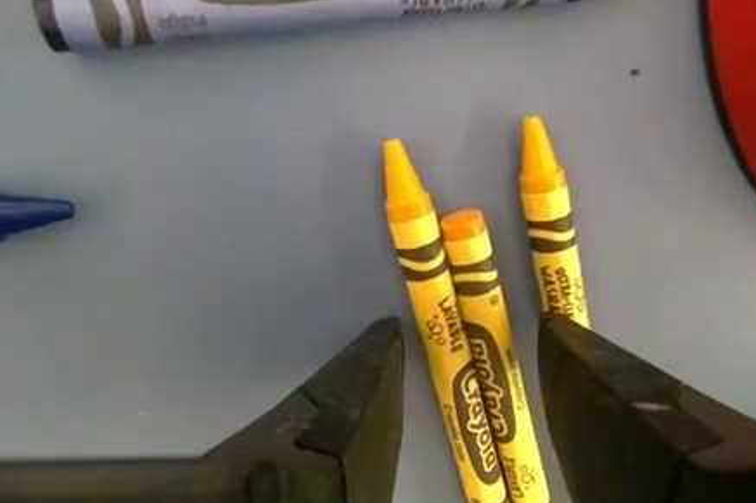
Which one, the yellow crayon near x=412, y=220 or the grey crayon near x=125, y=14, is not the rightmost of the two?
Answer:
the grey crayon
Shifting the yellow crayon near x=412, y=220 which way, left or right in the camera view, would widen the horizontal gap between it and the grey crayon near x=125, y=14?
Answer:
right
